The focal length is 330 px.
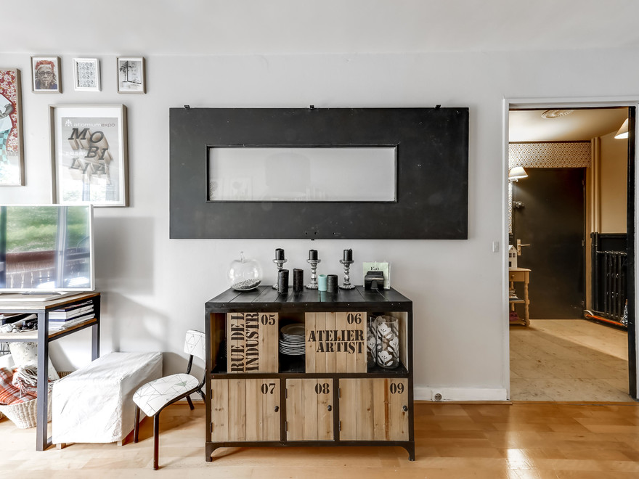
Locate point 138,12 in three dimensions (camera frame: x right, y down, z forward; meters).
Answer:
(-1.09, -1.36, 1.95)

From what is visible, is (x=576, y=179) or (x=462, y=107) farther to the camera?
(x=576, y=179)

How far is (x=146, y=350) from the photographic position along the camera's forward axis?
7.93ft

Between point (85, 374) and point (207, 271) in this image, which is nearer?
point (85, 374)

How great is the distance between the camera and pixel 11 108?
2.38 m

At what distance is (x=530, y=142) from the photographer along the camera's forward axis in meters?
4.69

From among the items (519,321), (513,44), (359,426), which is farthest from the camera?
(519,321)

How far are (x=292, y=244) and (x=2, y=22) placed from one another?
2.31 meters

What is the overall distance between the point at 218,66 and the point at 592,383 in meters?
3.85

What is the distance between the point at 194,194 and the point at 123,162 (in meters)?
0.57

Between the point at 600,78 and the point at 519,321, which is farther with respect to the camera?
the point at 519,321

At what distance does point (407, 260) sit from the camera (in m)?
2.39

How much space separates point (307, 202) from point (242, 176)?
1.67ft

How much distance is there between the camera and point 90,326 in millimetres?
2403

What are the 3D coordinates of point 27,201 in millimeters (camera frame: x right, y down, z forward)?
(-2168, -283, 2409)

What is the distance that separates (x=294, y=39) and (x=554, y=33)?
173 cm

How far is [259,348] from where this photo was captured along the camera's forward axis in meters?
1.81

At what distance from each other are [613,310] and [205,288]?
5075mm

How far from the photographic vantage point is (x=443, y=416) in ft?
7.17

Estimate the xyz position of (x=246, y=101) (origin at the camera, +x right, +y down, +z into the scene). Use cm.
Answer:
(-54, -101, 239)

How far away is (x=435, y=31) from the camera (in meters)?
2.14

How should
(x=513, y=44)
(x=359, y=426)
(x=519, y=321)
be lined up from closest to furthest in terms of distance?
(x=359, y=426) → (x=513, y=44) → (x=519, y=321)

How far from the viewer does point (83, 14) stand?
197 cm
